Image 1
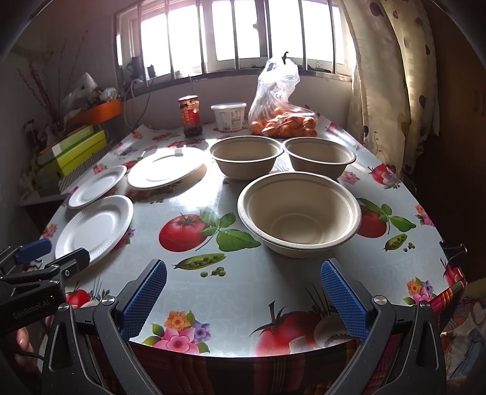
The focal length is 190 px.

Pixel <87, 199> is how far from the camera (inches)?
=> 12.6 inches
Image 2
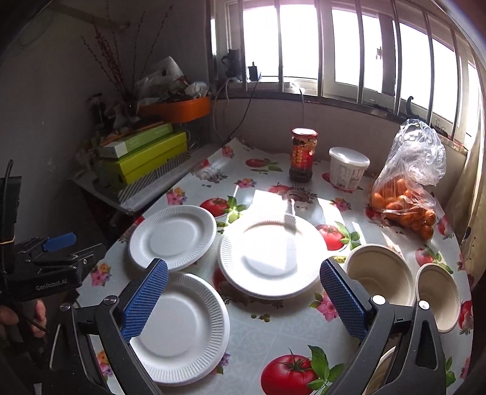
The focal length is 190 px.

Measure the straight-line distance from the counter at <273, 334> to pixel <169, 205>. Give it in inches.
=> 13.7 inches
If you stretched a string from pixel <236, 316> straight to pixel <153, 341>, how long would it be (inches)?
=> 4.9 inches
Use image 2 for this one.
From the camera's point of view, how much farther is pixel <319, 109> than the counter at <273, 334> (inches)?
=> 13.2 inches
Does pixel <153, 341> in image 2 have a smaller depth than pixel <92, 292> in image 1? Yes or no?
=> No
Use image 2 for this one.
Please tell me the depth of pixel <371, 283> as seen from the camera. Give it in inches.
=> 9.0 inches
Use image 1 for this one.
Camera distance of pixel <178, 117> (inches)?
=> 28.1 inches
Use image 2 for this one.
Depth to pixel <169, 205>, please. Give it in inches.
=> 16.4 inches
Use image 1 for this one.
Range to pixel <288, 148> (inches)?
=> 12.7 inches
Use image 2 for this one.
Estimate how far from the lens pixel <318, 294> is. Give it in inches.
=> 9.3 inches
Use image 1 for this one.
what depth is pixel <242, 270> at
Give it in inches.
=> 7.3 inches
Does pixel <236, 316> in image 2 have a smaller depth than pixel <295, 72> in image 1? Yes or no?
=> Yes
